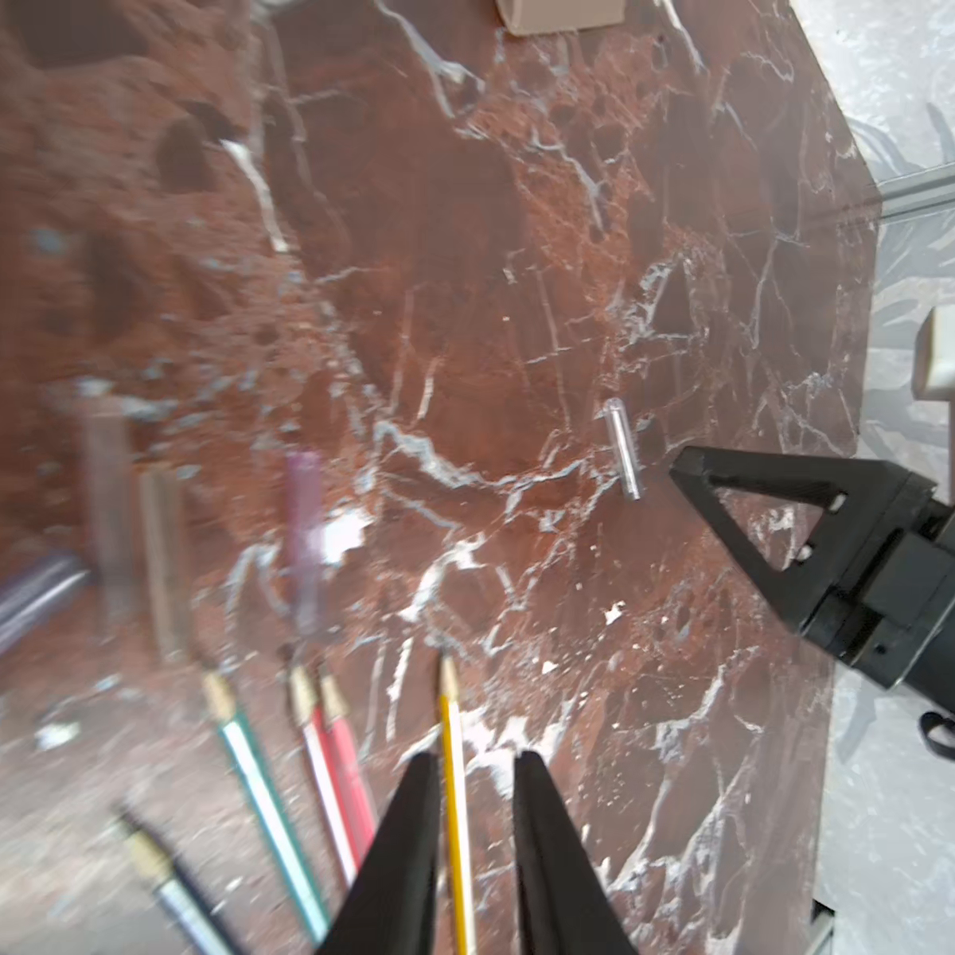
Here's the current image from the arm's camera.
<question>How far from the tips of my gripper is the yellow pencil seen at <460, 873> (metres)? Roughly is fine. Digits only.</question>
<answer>0.14</answer>
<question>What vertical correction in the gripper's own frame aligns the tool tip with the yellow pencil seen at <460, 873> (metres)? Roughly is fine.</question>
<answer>down: 0.13</answer>
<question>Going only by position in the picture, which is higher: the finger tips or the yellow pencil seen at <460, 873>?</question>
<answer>the finger tips</answer>
